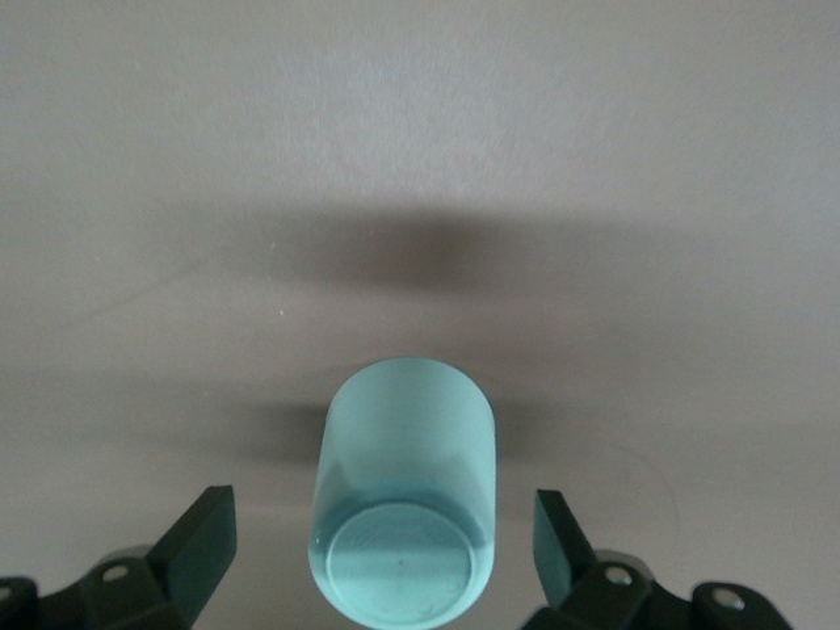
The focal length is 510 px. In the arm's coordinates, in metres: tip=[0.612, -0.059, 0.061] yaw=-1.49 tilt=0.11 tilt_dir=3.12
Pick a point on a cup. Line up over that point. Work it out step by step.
Cup: at (408, 499)
Spot straight below the gripper: (389, 501)
Gap right in the picture ≈ 0.007 m
Gap up in the picture ≈ 0.012 m
Picture right, in the arm's axes = (cos(yaw), sin(yaw)) = (cos(-1.49), sin(-1.49)) = (0.081, -0.997)
Picture up, in the arm's axes = (-sin(yaw), cos(yaw)) = (0.997, 0.081)
Move = gap right × picture right + gap up × picture up = 0.007 × (0.081, -0.997) + 0.012 × (0.997, 0.081) = (0.013, -0.006) m
Goal = tip + move = (0.612, -0.059) + (0.013, -0.006) = (0.625, -0.065) m
Distance to move = √(0.013² + (-0.006)²) = 0.014 m
Lined up before moving (within 0.02 m)? 0.014 < 0.02, so yes
